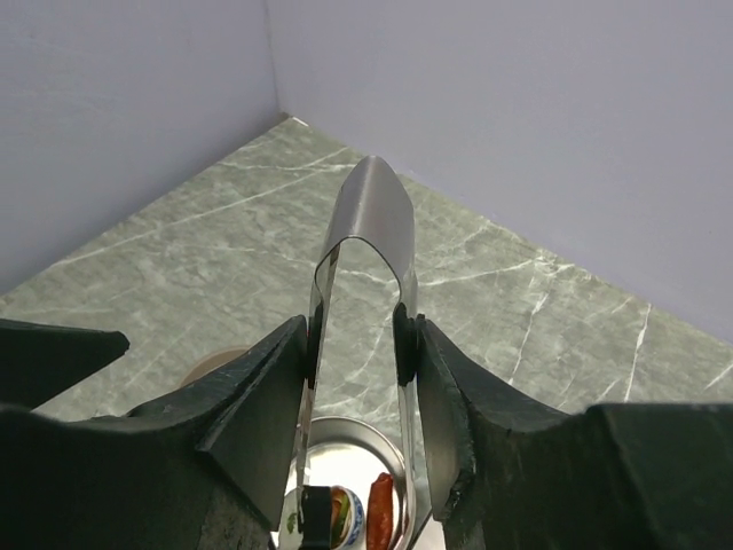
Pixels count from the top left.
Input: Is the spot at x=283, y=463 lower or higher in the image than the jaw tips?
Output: The spot at x=283, y=463 is lower in the image.
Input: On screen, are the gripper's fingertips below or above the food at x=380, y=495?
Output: In the 2D image, the gripper's fingertips are above the food at x=380, y=495.
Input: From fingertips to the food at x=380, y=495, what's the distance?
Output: About 0.234 m from the food at x=380, y=495.
